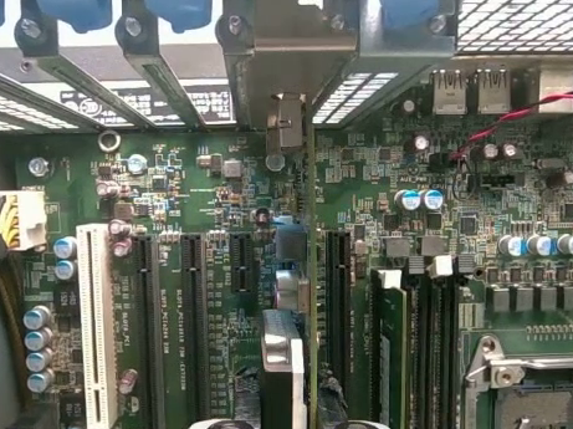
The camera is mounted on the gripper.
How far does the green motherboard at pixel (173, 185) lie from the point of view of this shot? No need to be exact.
21 centimetres.
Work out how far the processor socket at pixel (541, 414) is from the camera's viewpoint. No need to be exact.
22 centimetres.
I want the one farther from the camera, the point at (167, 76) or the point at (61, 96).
The point at (61, 96).
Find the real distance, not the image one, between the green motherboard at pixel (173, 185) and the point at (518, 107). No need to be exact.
14 centimetres.
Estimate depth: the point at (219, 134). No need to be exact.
21 centimetres.
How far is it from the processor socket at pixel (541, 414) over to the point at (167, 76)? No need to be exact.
21 centimetres.
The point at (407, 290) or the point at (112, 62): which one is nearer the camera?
The point at (112, 62).
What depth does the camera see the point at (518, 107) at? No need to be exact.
20 centimetres.
